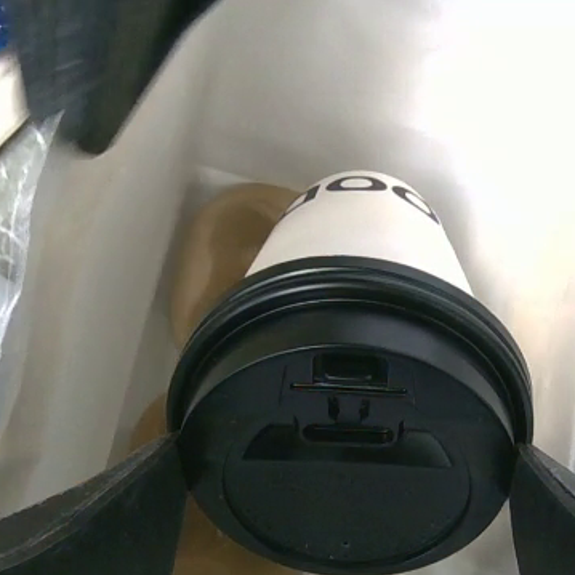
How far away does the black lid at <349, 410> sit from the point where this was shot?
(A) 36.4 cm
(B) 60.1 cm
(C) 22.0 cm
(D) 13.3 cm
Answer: D
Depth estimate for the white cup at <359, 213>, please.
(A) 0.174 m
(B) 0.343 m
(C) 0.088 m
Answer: A
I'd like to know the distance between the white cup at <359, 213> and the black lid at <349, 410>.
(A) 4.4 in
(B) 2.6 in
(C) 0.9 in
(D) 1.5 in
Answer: B
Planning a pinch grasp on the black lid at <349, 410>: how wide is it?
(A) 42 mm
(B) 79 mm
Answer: B
